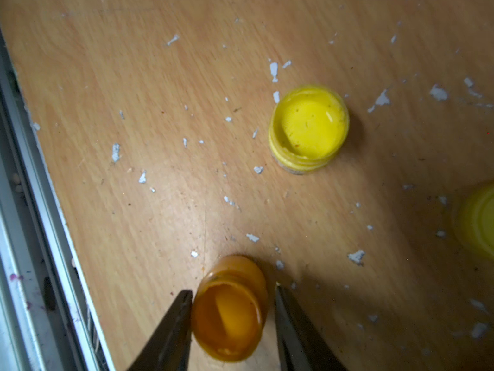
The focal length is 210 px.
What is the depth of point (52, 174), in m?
0.149
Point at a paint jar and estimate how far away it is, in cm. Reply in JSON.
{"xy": [229, 304], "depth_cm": 9.2}
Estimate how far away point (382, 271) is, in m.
0.106
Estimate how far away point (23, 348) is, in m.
0.141
